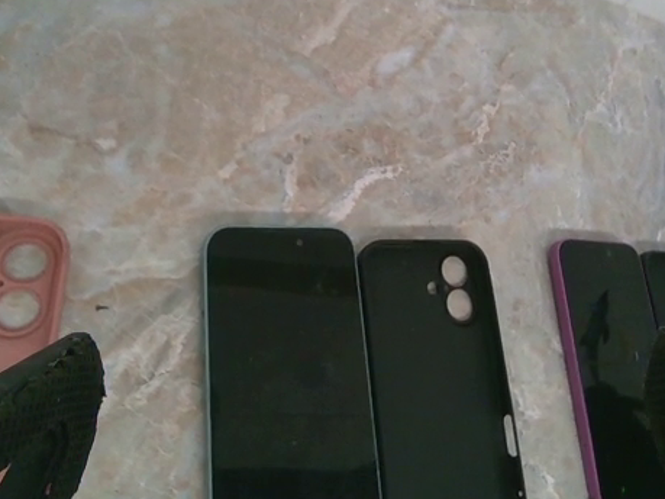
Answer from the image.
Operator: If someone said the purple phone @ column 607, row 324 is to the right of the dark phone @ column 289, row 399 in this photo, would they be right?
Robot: yes
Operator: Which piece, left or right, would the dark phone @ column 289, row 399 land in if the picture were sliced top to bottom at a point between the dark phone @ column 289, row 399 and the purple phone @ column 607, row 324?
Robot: left
